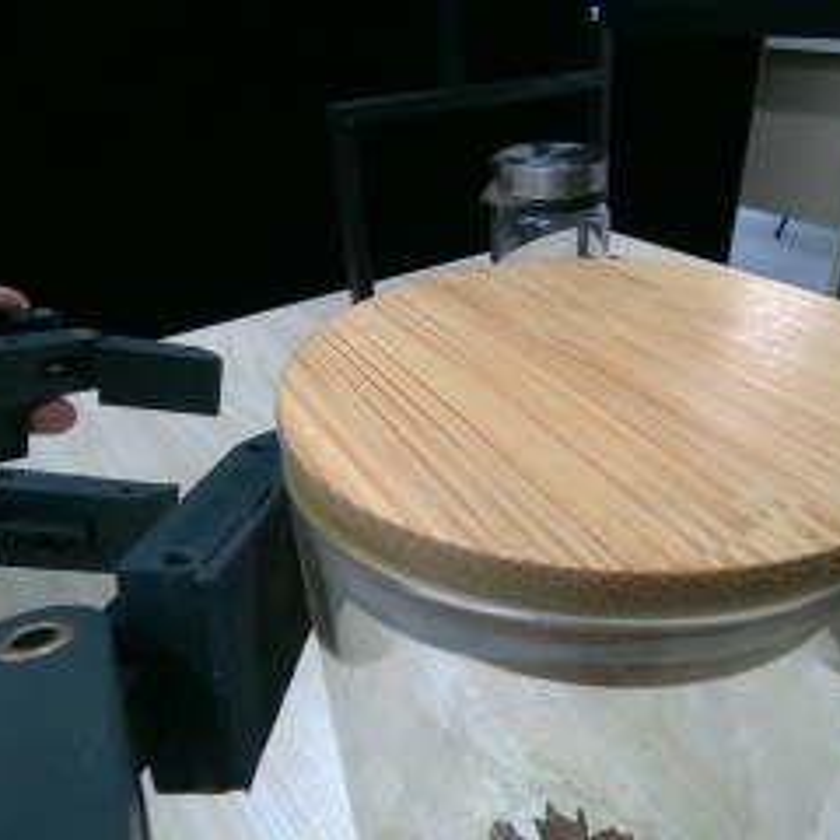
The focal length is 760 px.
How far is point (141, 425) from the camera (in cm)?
37.4
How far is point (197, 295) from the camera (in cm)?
94.6
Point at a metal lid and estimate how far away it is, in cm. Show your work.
Position in the image: (540, 169)
Opposite edges: (495, 173), (603, 173)
Apparent size = 603 - 495 = 108 px
Physical size ≈ 5.0 cm
Depth = focal length · physical size / apparent size = 760 · 5.0 / 108 = 35.2 cm
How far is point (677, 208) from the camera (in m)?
1.413
